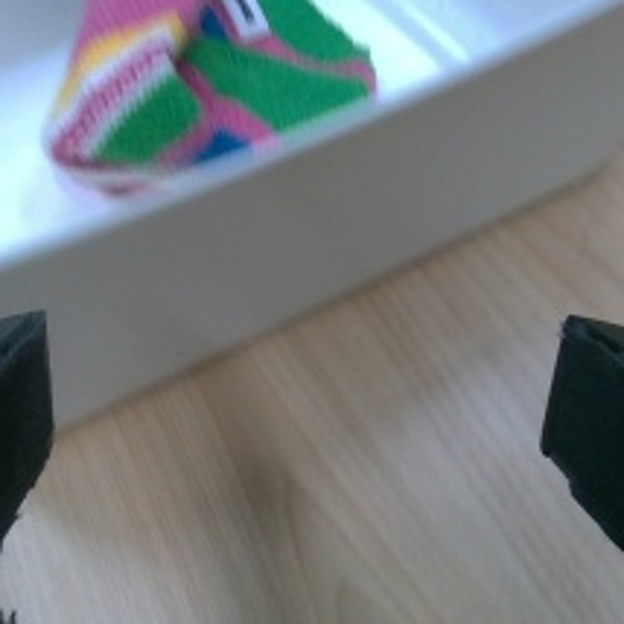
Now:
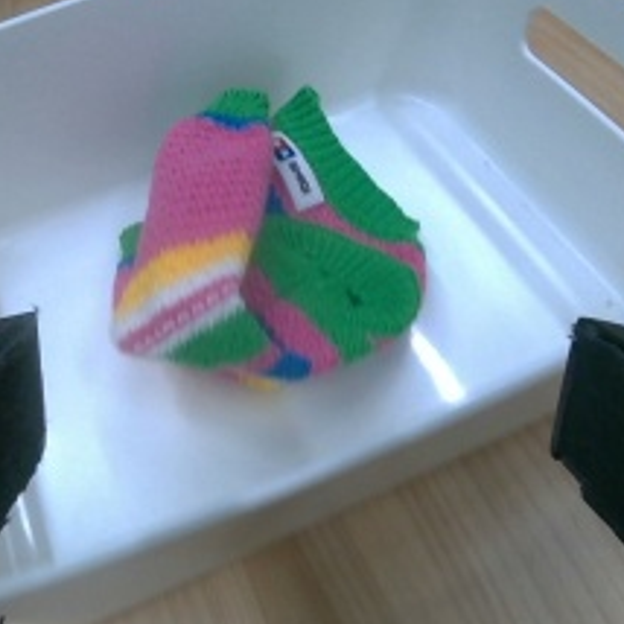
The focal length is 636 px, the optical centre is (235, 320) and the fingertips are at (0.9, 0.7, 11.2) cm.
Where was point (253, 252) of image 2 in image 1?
[188, 42]
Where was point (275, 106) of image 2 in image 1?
out of view
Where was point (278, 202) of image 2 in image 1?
[219, 26]
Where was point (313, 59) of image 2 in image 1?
out of view
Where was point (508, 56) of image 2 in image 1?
out of view
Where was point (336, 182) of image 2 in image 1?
[281, 10]
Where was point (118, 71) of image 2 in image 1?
out of view
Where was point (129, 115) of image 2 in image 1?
out of view
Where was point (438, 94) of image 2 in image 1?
out of view
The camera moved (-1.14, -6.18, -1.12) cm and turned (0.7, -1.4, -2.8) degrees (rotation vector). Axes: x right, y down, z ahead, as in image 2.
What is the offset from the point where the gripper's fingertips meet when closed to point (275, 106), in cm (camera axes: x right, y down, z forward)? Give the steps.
Match in image 1: out of view, so can't triangulate
Depth: about 30.5 cm
Right of the camera = (x - centre x) * depth / focal length = (275 - 235) * 30.5 / 636 = 1.9 cm
Down from the camera = (y - centre y) * depth / focal length = (106 - 320) * 30.5 / 636 = -10.3 cm
From the fingertips = (right, down, depth) - fingertips = (1.9, -10.3, 30.5) - (0.9, 0.7, 11.2) = (1.0, -11.0, 19.3) cm
Would closing now pinch that exact spot? no
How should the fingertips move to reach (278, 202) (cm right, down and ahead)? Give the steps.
Match in image 1: (219, 26)
Lens distortion: small
With the camera's turn undone = (219, 26) rotated by (-0.7, 1.4, 2.8) degrees = (249, 35)
Disparity in y = 35 - 202 = -167 px
Pixels from centre = 35 - 320 = -285 px
Depth = (focal length * move down - pixels from centre * move ahead) / disparity = (636 * (-6.18) - (-285) * (-1.12)) / (-167) = (-3930.48 - 319.2) / (-167) = -4249.68 / (-167) = 25.4 cm
Right of the camera = (x - centre x) * depth / focal length = (278 - 235) * 25.4 / 636 = 1.7 cm
Down from the camera = (y - centre y) * depth / focal length = (202 - 320) * 25.4 / 636 = -4.7 cm
From the fingertips = (right, down, depth) - fingertips = (1.7, -4.7, 25.4) - (0.9, 0.7, 11.2) = (0.8, -5.4, 14.2) cm
Would closing now pinch that exact spot? no
